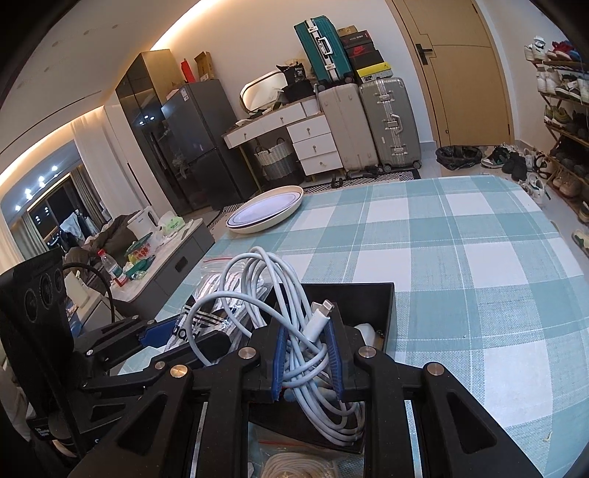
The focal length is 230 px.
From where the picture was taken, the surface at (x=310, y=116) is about 154.3 centimeters away.
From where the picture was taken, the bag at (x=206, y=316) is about 14.4 centimeters away.
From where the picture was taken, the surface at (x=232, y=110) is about 202.0 centimeters away.
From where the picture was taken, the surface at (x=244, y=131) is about 175.0 centimeters away.
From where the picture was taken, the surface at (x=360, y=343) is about 8.8 centimeters away.
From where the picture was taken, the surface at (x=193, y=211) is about 281.3 centimeters away.
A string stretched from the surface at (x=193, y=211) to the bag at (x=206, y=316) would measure 312.1 centimeters.
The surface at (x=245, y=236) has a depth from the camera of 48.7 centimeters.
